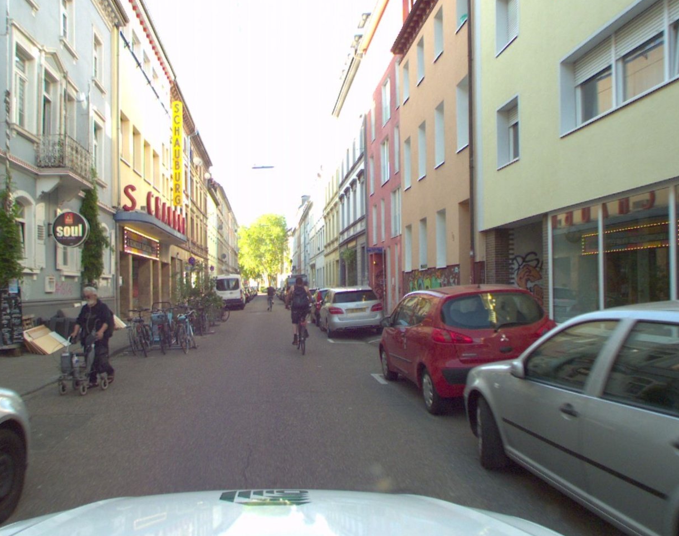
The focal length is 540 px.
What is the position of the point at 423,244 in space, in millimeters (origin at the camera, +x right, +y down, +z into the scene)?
(2927, -832, 20583)

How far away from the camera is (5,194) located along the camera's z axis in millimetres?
11275

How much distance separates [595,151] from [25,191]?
12441 mm

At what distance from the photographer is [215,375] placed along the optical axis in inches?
360

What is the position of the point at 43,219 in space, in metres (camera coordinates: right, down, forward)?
(-8.03, -1.31, 13.62)

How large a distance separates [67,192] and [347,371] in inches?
403

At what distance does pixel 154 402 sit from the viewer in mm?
6991

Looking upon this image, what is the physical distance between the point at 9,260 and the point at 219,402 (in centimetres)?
722

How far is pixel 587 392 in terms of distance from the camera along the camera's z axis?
11.2ft

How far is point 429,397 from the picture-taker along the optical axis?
6.74m

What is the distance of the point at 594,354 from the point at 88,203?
16.7 meters

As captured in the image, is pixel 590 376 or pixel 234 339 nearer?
pixel 590 376

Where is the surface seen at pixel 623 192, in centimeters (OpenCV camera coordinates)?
(448, -119, 963)

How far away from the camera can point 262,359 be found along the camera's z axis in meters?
11.1

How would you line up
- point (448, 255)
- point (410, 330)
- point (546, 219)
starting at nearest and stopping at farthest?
point (410, 330) → point (546, 219) → point (448, 255)

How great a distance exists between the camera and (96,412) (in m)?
6.43

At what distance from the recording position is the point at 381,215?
27.8 m

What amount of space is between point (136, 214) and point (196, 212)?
87.2 feet

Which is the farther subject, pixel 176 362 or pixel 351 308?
pixel 351 308

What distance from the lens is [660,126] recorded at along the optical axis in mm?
8605

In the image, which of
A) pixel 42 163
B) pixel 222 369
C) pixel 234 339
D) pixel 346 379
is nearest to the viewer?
pixel 346 379

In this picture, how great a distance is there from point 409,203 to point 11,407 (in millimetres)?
19401
